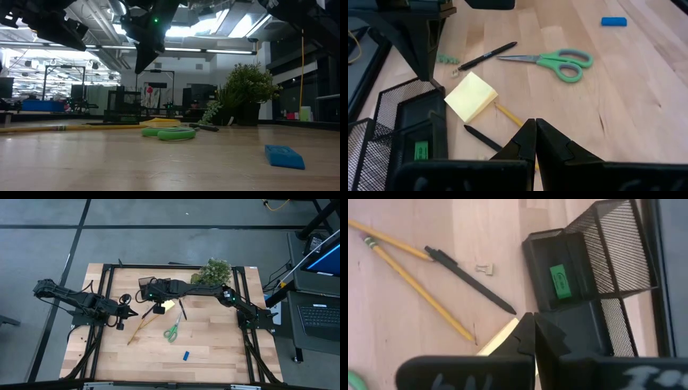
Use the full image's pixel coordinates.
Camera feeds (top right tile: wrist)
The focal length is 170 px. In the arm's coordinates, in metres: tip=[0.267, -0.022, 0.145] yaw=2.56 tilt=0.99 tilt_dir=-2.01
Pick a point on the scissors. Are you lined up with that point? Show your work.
Scissors: at (554, 60)
Going straight down, the gripper lands at: (551, 176)
Error right in the picture ≈ 0.028 m
Error up in the picture ≈ 0.203 m
Picture right, in the arm's axes = (cos(yaw), sin(yaw)) = (cos(2.56), sin(2.56)) = (-0.836, 0.549)
Picture up, in the arm's axes = (-sin(yaw), cos(yaw)) = (-0.549, -0.836)
Move = error right × picture right + error up × picture up = 0.028 × (-0.836, 0.549) + 0.203 × (-0.549, -0.836) = (-0.135, -0.154) m
New position = tip + move = (0.267, -0.022) + (-0.135, -0.154) = (0.132, -0.176) m
Distance to move = √((-0.135)² + (-0.154)²) = 0.205 m
Lined up (within 0.02 m)? 0.205 ≥ 0.02, so no
